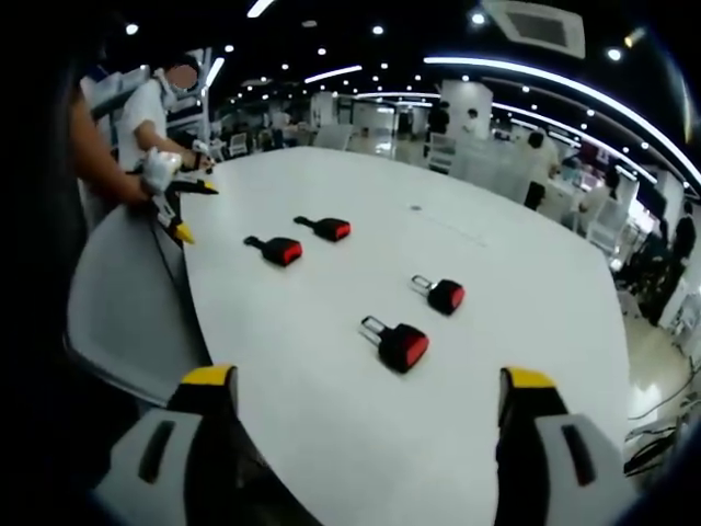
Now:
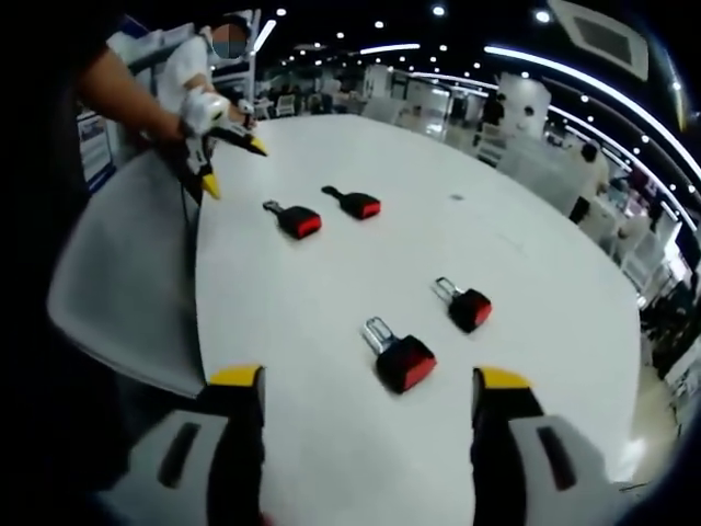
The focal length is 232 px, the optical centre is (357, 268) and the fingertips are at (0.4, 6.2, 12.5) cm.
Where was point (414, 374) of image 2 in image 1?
[413, 354]
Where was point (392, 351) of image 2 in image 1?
[389, 339]
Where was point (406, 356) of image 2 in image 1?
[403, 341]
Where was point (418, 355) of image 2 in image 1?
[413, 338]
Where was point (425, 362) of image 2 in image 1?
[419, 342]
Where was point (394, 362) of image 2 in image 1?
[393, 348]
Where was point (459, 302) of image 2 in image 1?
[435, 293]
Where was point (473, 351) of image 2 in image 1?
[457, 328]
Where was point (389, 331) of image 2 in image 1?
[382, 325]
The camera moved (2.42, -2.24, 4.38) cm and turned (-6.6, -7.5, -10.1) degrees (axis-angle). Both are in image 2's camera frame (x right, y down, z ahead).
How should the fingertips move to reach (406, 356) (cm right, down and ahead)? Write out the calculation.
In image 1: (403, 341)
Lens distortion: too large to triangulate
Depth by eye ~ 20.5 cm
Right of the camera ~ 4.6 cm
Down from the camera ~ 8.3 cm
From the fingertips = (right, down, depth) - fingertips = (4.6, 8.3, 20.5) - (0.4, 6.2, 12.5) = (4.2, 2.1, 8.0) cm
Between the fingers? no
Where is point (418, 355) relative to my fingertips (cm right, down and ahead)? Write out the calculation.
In image 1: (413, 338)
Lens distortion: too large to triangulate
Depth by eye ~ 20.4 cm
Right of the camera ~ 5.8 cm
Down from the camera ~ 8.3 cm
From the fingertips = (right, down, depth) - fingertips = (5.8, 8.3, 20.4) - (0.4, 6.2, 12.5) = (5.4, 2.1, 7.9) cm
Between the fingers? no
